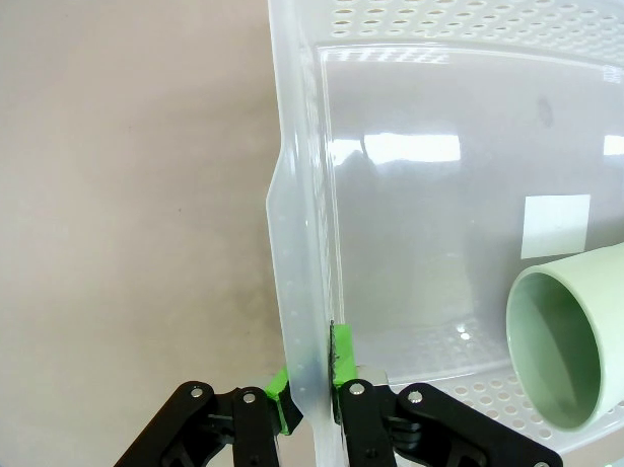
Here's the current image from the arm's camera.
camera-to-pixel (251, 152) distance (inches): 6.9
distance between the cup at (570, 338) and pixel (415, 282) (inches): 3.9
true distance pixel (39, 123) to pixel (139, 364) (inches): 6.5
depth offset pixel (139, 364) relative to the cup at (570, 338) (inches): 1.8
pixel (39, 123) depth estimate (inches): 6.7
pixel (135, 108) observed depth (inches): 6.7
